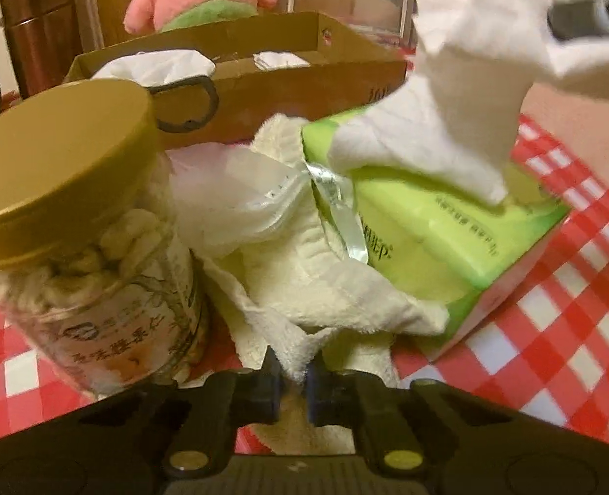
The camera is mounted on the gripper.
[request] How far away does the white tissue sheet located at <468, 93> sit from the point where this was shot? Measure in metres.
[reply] 0.118 m or so.
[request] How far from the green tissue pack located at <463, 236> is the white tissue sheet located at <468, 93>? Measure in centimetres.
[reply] I get 5.7 cm.
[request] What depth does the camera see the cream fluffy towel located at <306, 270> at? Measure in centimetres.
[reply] 18.2 cm or so.
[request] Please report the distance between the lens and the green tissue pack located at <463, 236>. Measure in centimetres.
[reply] Somewhere near 14.0 cm.
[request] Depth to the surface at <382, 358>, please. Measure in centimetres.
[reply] About 17.5 cm from the camera.
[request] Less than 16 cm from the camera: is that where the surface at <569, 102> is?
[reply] no
